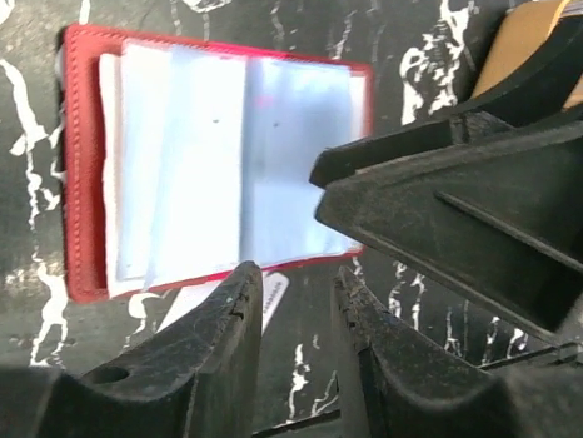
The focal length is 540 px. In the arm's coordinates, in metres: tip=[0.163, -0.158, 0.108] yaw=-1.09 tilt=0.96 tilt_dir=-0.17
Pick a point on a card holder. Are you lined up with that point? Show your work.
Card holder: at (89, 192)
Going straight down, the gripper lands at: (156, 227)
Gap right in the image ≈ -0.023 m
Gap up in the image ≈ 0.015 m
Image right, in the arm's axes = (cos(yaw), sin(yaw)) = (cos(-1.09), sin(-1.09)) = (0.462, -0.887)
Image up, in the arm's axes = (-sin(yaw), cos(yaw)) = (0.887, 0.462)
Move = gap right × image right + gap up × image up = -0.023 × (0.462, -0.887) + 0.015 × (0.887, 0.462) = (0.003, 0.027) m
New position = tip + move = (0.163, -0.158) + (0.003, 0.027) = (0.166, -0.131) m
Length of the move = √(0.003² + 0.027²) = 0.027 m
Lined up (within 0.02 m)? 0.027 ≥ 0.02, so no
